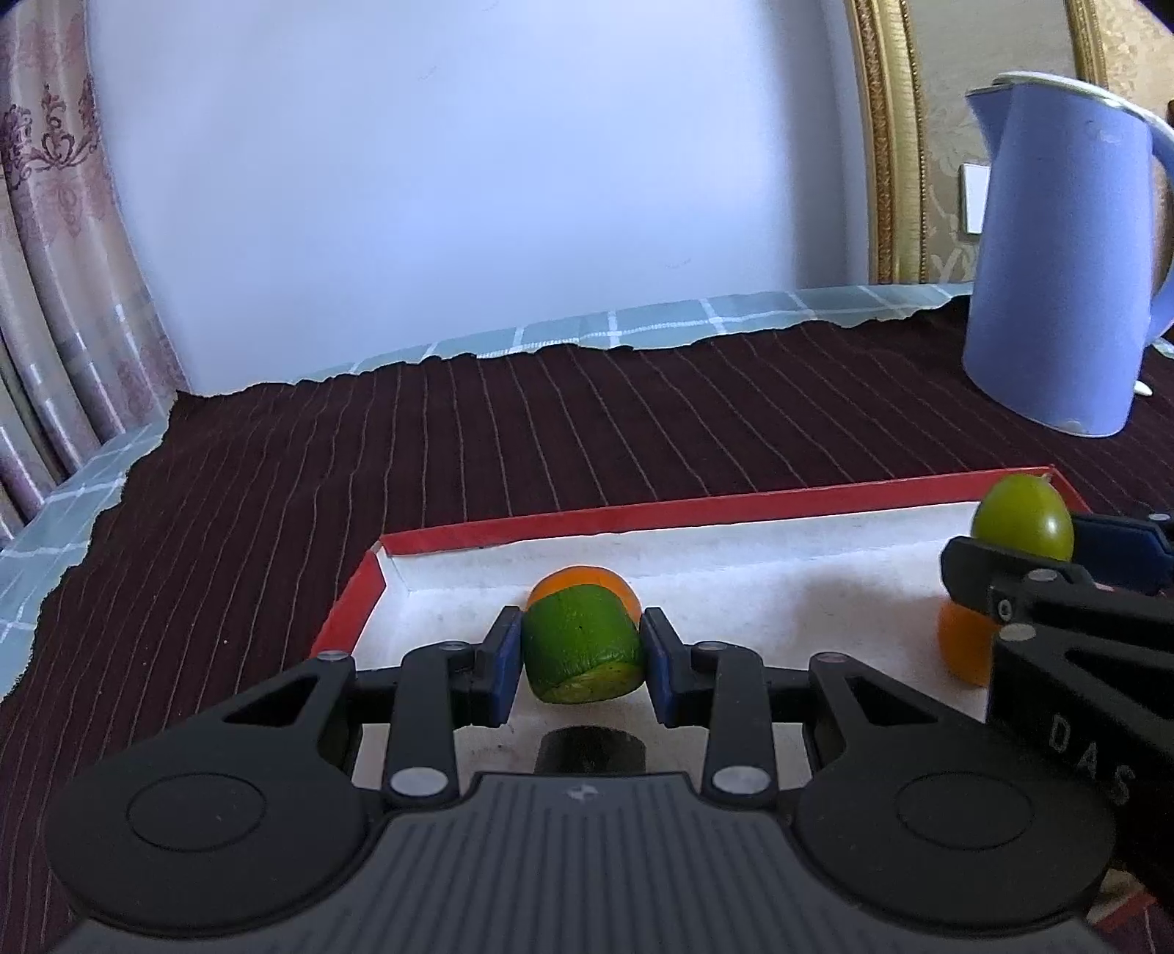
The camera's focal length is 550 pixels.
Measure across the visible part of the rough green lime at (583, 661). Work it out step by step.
Physical size: about 3.1 cm
Edges: (567, 588), (593, 701)
Size in pixels = sqrt((593 - 567)^2 + (701 - 588)^2) = 116 px
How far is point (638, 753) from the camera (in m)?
0.15
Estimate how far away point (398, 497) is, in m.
0.32
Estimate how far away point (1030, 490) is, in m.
0.11
